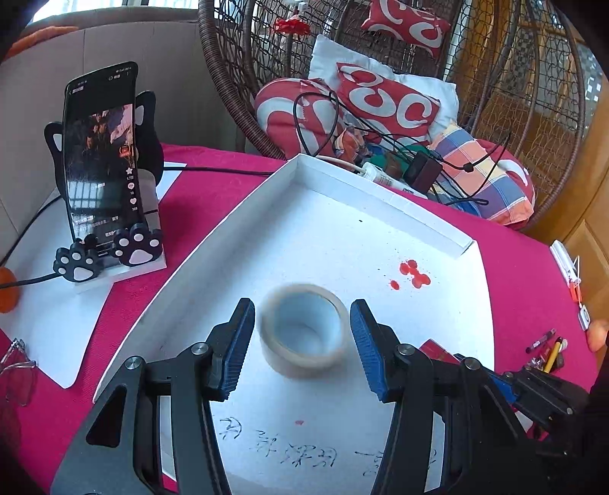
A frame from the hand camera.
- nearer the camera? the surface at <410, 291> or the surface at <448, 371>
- The surface at <448, 371>.
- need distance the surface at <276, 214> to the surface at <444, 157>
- 56.6 cm.
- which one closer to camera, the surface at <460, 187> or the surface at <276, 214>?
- The surface at <276, 214>.
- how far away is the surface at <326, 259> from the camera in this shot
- 21.7 cm.
